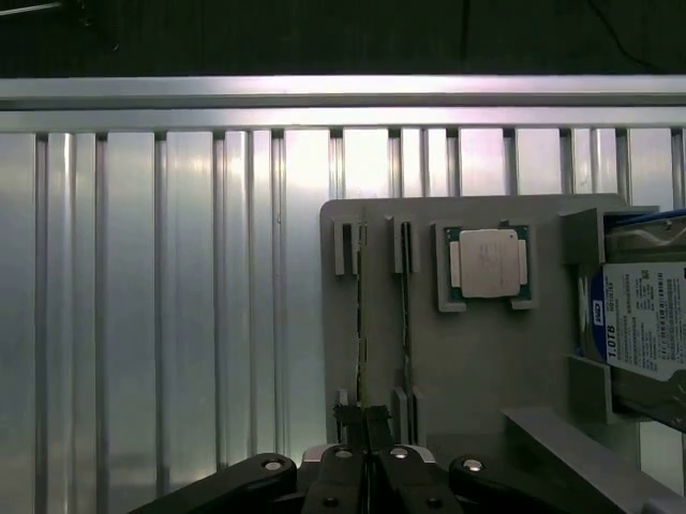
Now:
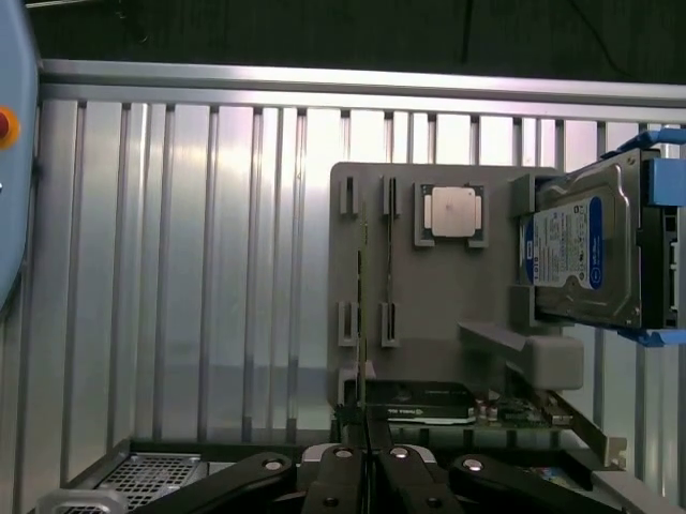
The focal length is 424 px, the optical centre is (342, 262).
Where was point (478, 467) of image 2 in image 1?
on the gripper
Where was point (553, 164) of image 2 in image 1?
[616, 187]
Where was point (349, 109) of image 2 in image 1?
[342, 128]
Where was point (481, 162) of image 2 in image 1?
[521, 189]
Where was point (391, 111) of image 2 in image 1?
[398, 128]
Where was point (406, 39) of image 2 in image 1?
[400, 34]
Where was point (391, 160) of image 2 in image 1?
[401, 192]
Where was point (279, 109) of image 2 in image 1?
[246, 132]
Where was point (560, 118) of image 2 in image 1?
[621, 126]
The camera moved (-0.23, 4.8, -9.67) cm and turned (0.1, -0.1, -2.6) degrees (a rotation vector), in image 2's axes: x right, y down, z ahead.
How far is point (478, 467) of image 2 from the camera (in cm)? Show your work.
In image 1: it moves with the camera, so can't triangulate
Depth by eye ≈ 10.0 cm
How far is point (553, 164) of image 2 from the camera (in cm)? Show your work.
In image 1: (616, 187)
Lens distortion: small
With the camera's turn undone = (616, 187) rotated by (-0.1, 0.1, 2.6) degrees = (620, 200)
Parallax in x = 620 − 553 = 67 px
Pixels from centre = 620 − 342 = 278 px
Depth = (focal length × move right − pixels from centre × move ahead) ÷ parallax = (424 × (-0.23) − 278 × (-9.67)) ÷ 67 = (-97.52 − (-2688.26)) ÷ 67 = 2590.74 ÷ 67 = 38.7 cm
